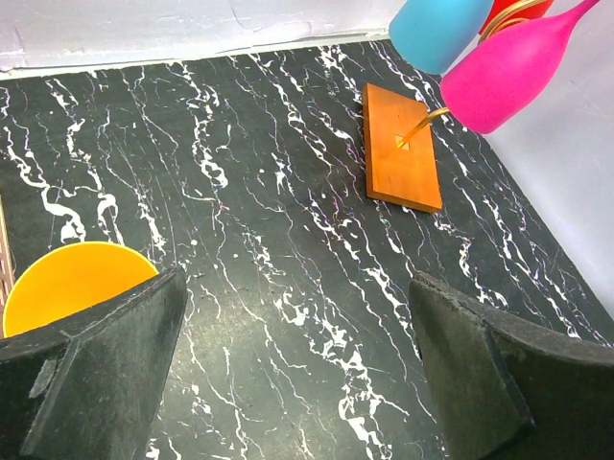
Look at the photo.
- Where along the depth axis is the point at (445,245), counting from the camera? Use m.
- ~0.567 m
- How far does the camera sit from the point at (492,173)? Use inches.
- ~27.0 in
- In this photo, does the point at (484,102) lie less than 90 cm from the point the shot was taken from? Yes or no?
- Yes
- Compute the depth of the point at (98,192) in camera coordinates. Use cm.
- ~40.4 cm
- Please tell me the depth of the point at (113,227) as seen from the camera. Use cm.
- ~39.5 cm
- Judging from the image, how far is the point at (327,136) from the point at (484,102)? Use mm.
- ~241 mm
